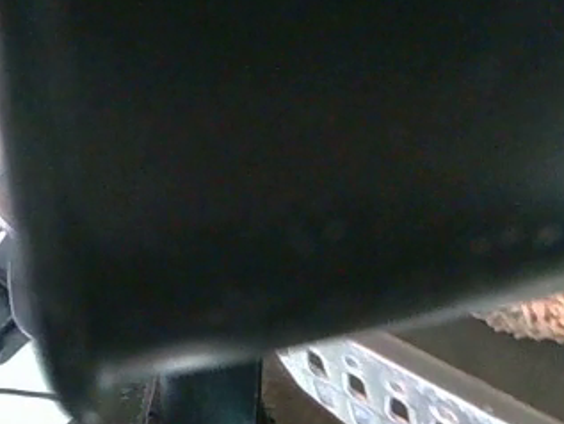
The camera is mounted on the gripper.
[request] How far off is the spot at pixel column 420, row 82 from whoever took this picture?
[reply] about 0.07 m
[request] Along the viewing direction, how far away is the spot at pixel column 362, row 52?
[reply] about 0.06 m
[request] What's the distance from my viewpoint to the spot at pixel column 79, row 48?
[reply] about 0.06 m
